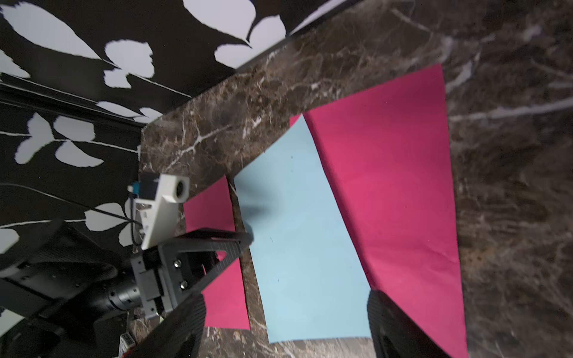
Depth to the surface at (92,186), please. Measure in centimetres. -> The distance between the lens and the surface at (92,186) is 56.4 centimetres.
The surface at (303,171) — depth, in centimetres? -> From where the picture was taken, the surface at (303,171) is about 23.0 centimetres away.
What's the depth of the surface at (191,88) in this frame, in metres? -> From the lens, the surface at (191,88) is about 0.434 metres away.
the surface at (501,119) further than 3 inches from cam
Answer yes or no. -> Yes
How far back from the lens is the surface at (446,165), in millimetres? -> The camera is separated from the surface at (446,165) by 150 millimetres.
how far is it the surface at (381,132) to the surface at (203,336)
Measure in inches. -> The distance from the surface at (381,132) to the surface at (203,336) is 15.2 inches.
